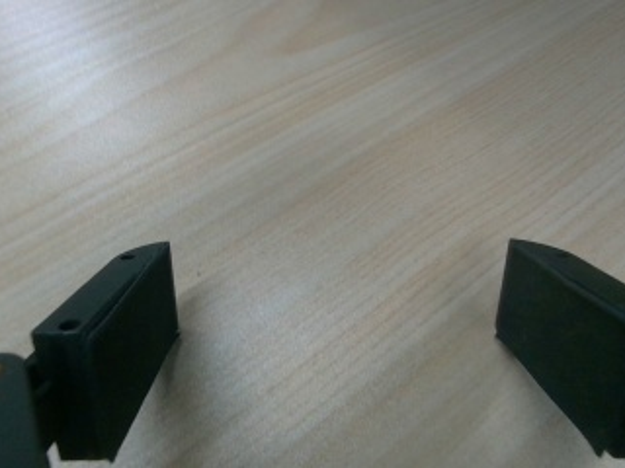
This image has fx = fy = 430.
- Between pixel column 497, row 447 and pixel column 84, row 250, which is at greater depth?
- pixel column 84, row 250
- Need to know if pixel column 563, row 18 is further from the camera than pixel column 475, row 351.
- yes
- Depth reading at pixel column 92, row 422?
- about 0.062 metres
- Estimate the real-world distance between pixel column 235, row 236 and pixel column 563, row 18.
- about 0.155 metres
- Camera-to-pixel column 235, row 236 range?
- about 0.118 metres
- Checking: how far is pixel column 338, row 396 from pixel column 497, row 447?
- about 0.036 metres
